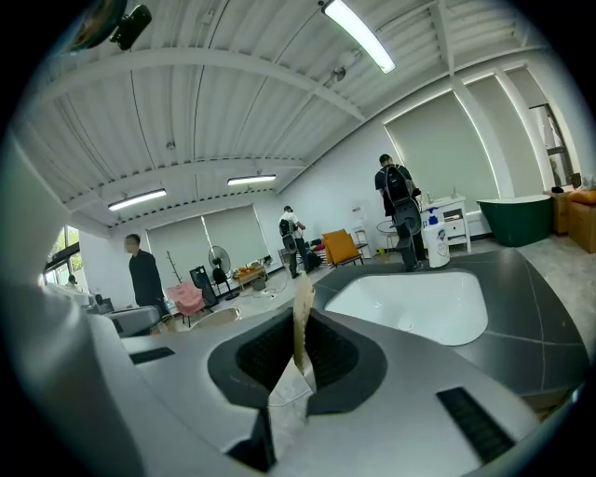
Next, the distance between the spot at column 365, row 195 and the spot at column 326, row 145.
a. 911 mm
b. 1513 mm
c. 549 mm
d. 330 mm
b
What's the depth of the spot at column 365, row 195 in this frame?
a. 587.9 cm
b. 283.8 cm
b
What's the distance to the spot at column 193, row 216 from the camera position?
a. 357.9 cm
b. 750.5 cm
a
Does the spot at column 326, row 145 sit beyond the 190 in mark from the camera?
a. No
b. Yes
a
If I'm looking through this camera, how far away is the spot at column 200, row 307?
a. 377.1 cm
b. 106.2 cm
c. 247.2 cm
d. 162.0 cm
c
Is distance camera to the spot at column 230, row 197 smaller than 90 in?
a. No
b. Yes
a
